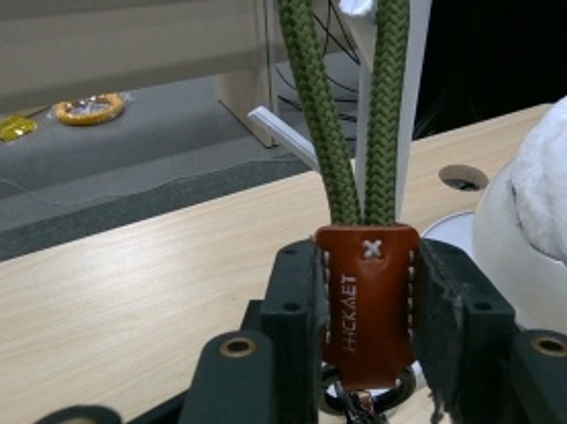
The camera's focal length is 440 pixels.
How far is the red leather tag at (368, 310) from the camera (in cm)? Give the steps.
Actual size ≈ 3.7 cm
Edge pixels: (366, 228), (371, 389)
Size in the image = sqrt((371 - 366)^2 + (389 - 228)^2) = 161 px
Depth = focal length * actual size / size in the image = 440 * 3.7 / 161 = 10.1 cm
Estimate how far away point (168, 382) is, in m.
0.265
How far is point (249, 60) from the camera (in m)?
1.454
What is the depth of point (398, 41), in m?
0.089
